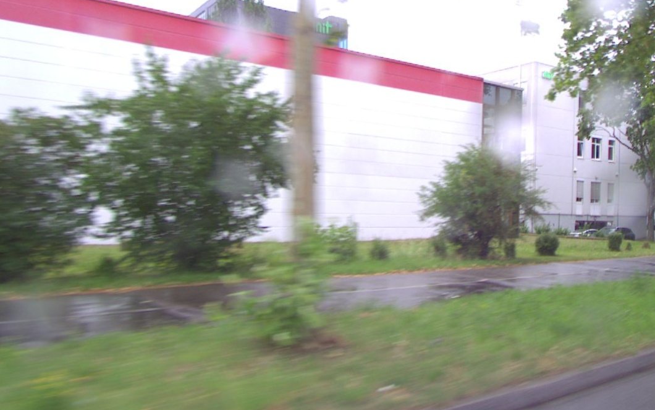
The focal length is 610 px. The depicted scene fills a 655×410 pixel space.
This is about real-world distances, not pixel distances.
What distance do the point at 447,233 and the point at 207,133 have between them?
9016 mm

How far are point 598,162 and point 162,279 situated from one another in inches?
1970

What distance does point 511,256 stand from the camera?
1979 cm

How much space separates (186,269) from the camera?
1328 centimetres

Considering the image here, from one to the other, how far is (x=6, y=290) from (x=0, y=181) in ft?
6.33

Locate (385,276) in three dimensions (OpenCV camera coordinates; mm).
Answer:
(1358, 1568, 13947)

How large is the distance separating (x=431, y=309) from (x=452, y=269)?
6.72 metres

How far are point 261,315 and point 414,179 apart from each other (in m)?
26.5

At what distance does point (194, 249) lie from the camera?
13.5 meters

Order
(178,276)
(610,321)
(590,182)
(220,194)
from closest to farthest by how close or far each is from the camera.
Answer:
(610,321), (178,276), (220,194), (590,182)

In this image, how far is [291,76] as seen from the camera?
627 centimetres

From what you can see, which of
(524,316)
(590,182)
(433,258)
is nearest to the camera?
(524,316)

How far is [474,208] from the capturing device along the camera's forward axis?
704 inches

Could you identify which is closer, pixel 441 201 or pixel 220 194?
pixel 220 194

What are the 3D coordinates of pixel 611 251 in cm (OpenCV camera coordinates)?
(1154, 180, 2368)

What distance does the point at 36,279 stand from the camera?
13.3 meters

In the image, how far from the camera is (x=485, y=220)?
17658 millimetres

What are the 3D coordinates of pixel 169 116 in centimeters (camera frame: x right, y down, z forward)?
(-356, -194, 1473)

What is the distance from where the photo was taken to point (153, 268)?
13696mm

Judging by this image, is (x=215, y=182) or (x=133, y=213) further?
(x=133, y=213)

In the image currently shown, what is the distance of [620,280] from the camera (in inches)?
520

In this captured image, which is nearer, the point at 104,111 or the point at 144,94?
the point at 104,111

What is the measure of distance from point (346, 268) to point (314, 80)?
8229 millimetres
